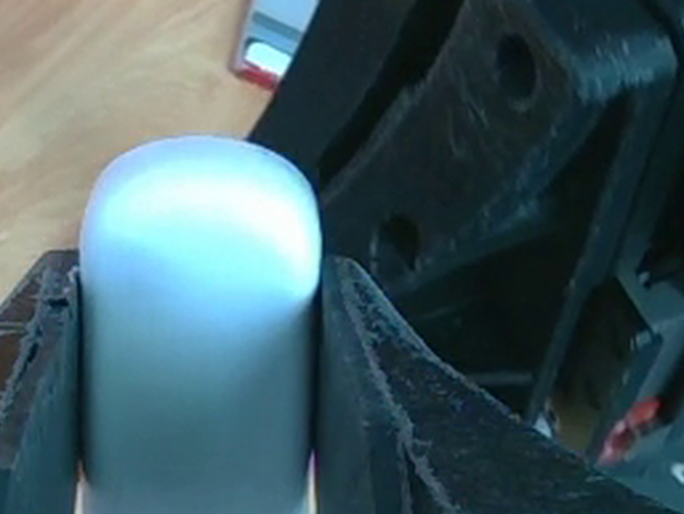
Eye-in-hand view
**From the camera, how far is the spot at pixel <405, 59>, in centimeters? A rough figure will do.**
15

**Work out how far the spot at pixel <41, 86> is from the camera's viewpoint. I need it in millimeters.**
407

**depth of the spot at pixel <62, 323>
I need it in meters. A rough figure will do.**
0.12

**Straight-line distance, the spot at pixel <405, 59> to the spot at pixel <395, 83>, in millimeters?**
4

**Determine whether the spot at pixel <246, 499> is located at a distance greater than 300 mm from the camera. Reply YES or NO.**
NO

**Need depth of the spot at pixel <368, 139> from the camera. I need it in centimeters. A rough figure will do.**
16

